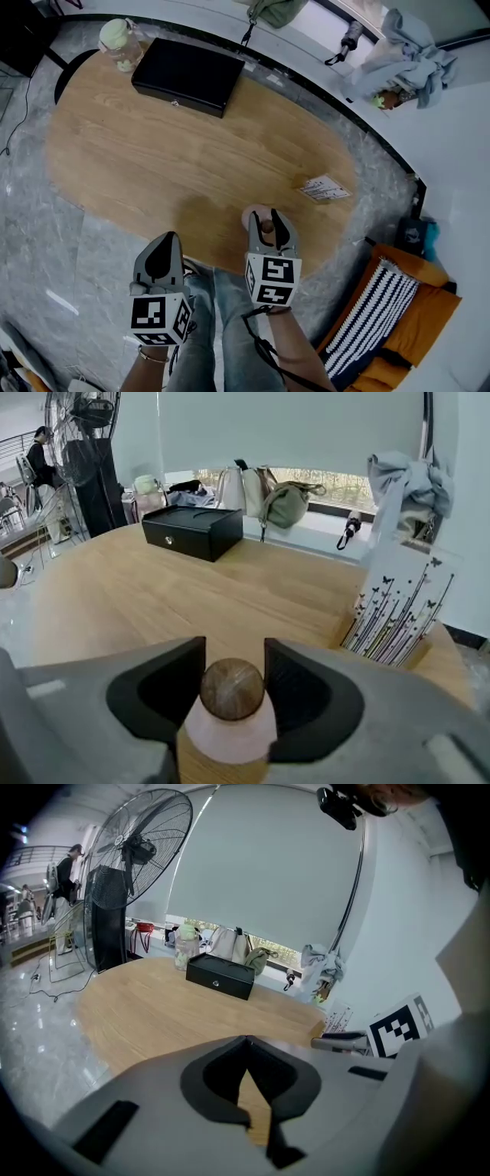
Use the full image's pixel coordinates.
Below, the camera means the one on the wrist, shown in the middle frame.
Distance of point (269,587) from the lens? I'd estimate 28.4 cm.
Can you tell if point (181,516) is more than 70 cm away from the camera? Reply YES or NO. NO
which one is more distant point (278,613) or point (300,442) Point (300,442) lies farther out.
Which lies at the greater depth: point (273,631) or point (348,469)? Point (348,469), by depth.
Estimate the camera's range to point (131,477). Close to 132.5 cm.
